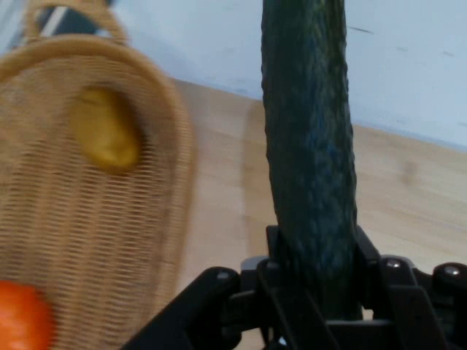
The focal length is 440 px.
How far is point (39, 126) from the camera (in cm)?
47.4
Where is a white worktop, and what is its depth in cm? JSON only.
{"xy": [409, 65], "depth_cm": 44.1}
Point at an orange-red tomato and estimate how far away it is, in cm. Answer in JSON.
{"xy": [22, 316], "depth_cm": 37.9}
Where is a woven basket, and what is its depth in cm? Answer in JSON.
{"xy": [157, 240], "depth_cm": 41.7}
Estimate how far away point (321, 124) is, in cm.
14.4
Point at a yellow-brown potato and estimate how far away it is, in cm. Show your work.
Pixel: (106, 135)
Edge pixels: (84, 89), (128, 171)
Span in the image = sqrt((128 - 84)**2 + (171 - 89)**2) = 93 px
Physical span ~ 8.7 cm
Distance = focal length * physical span / span in the image = 440 * 8.7 / 93 = 41.2 cm
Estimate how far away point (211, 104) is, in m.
0.46
